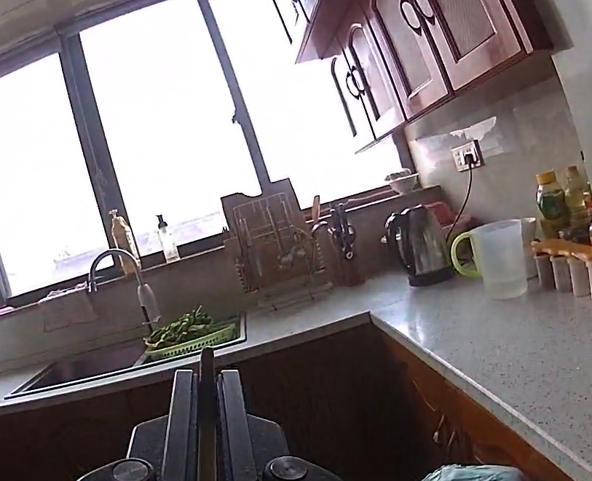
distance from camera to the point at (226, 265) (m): 1.67
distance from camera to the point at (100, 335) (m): 1.59
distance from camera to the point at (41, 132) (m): 1.65
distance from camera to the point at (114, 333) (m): 1.60
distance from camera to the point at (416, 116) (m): 1.22
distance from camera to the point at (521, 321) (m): 0.74
